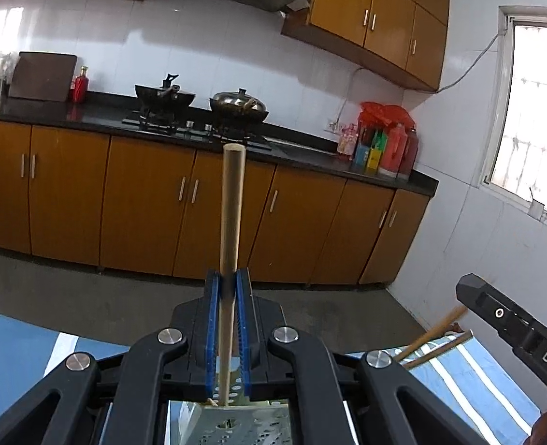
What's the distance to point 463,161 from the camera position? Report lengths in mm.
roughly 1618 millimeters

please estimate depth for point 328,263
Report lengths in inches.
roughly 69.2 inches

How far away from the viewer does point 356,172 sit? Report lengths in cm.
roughly 160.7 centimeters

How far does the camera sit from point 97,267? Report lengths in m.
roughly 1.335 meters

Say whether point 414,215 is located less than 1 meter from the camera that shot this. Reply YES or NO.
NO

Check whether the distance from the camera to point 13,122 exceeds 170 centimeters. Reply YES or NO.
NO

